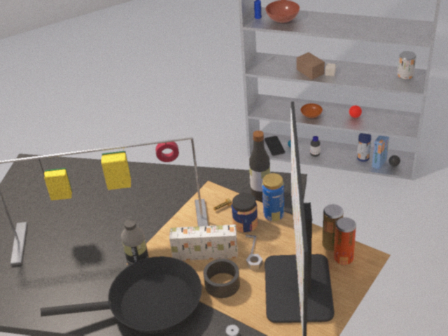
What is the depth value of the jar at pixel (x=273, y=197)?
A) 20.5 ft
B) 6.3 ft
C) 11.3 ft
B
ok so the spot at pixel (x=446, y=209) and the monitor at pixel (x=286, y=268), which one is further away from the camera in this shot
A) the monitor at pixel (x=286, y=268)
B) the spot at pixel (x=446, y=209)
B
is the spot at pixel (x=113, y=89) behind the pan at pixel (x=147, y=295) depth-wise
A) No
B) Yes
B
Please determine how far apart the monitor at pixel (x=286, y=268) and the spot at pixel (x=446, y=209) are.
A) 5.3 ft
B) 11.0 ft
A
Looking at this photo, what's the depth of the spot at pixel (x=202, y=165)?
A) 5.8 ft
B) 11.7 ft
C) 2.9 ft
B
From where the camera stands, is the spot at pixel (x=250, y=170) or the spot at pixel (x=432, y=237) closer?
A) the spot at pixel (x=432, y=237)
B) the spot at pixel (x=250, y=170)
B
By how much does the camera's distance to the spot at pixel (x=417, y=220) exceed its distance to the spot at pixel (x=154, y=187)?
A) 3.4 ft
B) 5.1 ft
A
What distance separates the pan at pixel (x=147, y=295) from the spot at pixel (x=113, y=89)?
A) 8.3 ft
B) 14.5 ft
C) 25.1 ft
A
